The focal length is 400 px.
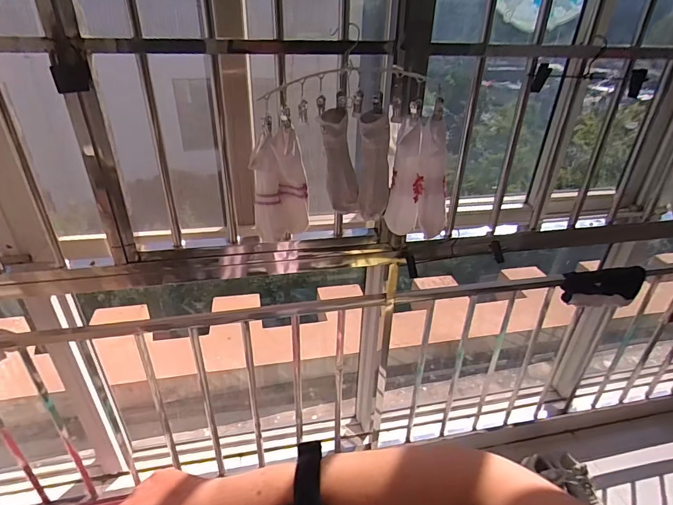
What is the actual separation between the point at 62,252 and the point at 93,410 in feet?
2.08

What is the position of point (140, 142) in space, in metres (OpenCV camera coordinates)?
(-0.386, -0.216, 0.792)

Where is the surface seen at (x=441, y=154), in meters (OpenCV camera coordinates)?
(0.198, -0.184, 0.760)

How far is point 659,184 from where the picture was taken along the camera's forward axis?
107.6 cm

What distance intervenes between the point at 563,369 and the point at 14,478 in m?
1.94

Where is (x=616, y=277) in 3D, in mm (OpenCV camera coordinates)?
(822, 72, 1183)

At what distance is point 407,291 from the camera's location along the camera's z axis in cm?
253.3

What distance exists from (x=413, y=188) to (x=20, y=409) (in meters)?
1.90

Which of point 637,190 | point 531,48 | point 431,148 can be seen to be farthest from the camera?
point 637,190

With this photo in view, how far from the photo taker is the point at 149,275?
6.775 feet

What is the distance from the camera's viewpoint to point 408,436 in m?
1.46

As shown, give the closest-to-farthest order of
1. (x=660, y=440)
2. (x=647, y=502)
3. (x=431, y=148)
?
(x=431, y=148) → (x=647, y=502) → (x=660, y=440)

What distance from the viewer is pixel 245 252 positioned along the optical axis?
190.4cm

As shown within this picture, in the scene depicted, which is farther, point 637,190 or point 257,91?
point 637,190

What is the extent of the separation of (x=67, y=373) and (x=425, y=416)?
3.898ft

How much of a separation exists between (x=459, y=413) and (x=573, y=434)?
508 mm

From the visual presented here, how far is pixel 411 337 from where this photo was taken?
2.21m

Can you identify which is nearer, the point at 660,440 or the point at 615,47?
the point at 615,47

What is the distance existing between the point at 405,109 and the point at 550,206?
2.568 feet

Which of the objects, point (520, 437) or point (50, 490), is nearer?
point (50, 490)

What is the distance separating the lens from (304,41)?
29.95 inches

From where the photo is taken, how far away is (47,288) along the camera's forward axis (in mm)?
1527

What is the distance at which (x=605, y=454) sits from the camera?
60.72 inches
